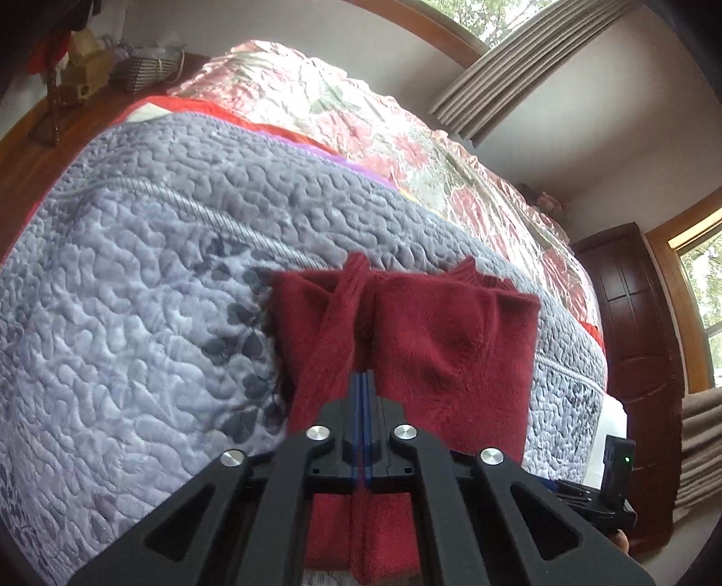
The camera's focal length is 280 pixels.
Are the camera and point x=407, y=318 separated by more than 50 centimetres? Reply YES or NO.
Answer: NO
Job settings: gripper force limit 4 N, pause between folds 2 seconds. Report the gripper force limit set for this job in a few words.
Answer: 4 N
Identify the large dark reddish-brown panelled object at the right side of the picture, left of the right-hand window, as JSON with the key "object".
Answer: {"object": "wooden door"}
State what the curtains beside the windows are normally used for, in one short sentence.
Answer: They are used to block light and give privacy.
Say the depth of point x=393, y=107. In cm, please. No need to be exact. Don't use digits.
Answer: eighty-eight centimetres
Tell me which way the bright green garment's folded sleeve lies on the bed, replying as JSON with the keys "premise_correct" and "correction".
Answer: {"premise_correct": false, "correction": "The garment on the bed is dark red, not bright green."}
